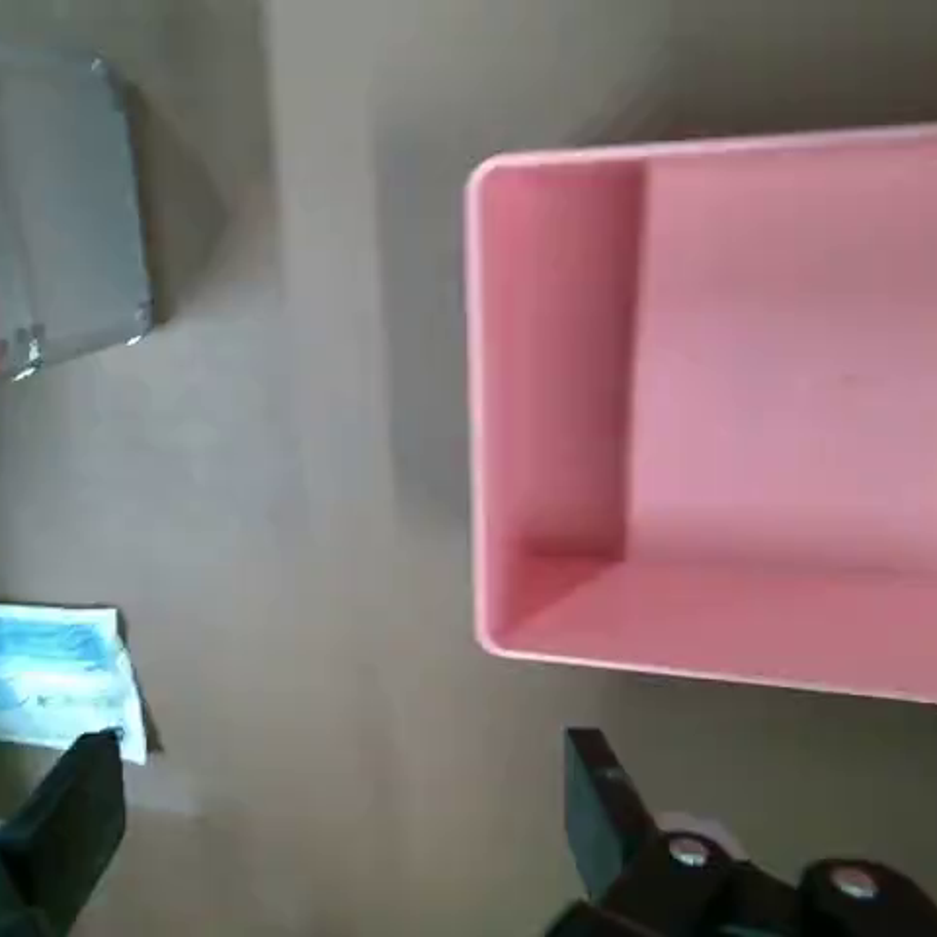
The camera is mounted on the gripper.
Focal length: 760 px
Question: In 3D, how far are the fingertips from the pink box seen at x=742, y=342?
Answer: ~12.9 inches

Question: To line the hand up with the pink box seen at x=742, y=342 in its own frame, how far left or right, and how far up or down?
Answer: right 7.5 inches, up 3.7 inches

